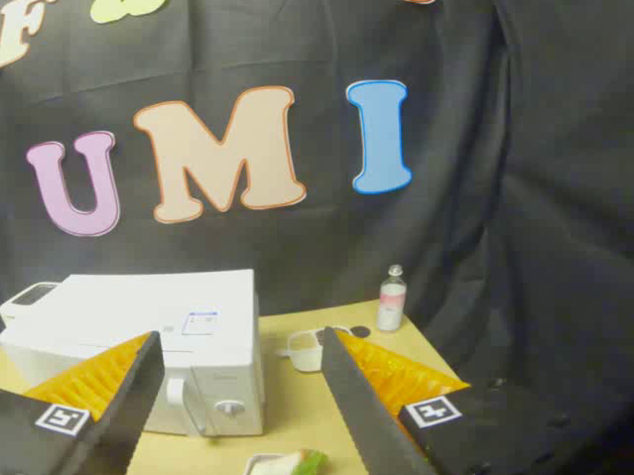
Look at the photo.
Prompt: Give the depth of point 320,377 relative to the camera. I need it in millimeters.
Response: 629 millimeters

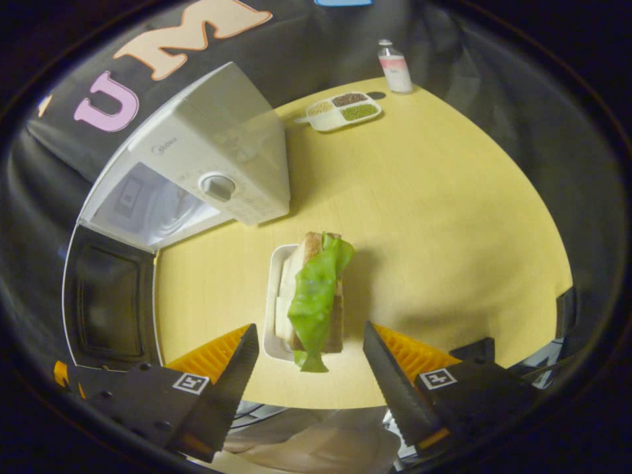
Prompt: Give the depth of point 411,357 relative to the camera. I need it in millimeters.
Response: 89 millimeters

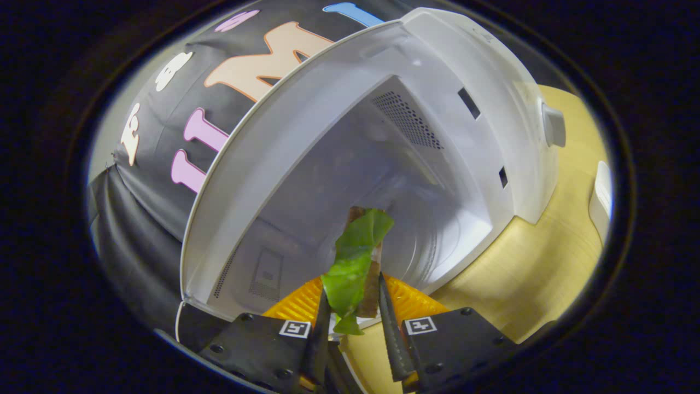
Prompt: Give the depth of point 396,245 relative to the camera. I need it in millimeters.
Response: 226 millimeters

